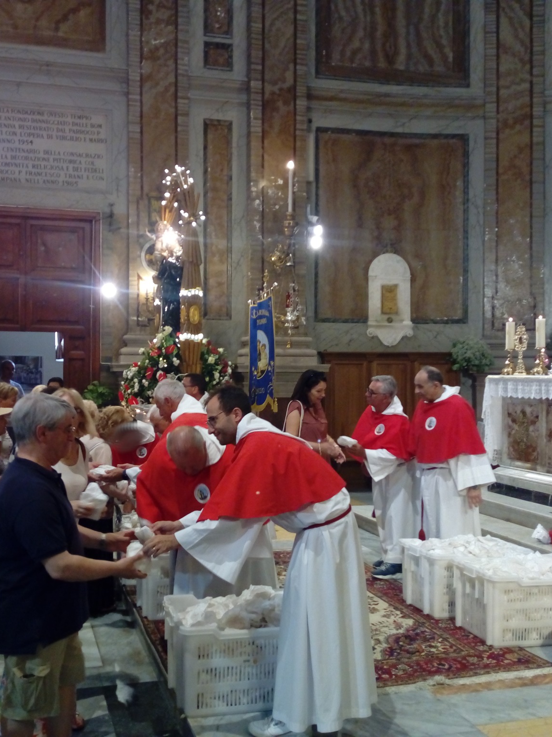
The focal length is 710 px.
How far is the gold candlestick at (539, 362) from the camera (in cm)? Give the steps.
Opposite edges: (544, 346), (542, 375)
Real size: about 33.9 cm
Size in pixels = sqrt((544 - 542)^2 + (375 - 346)^2) = 29 px
Depth = focal length * real size / size in pixels = 710 * 33.9 / 29 = 830.0 cm
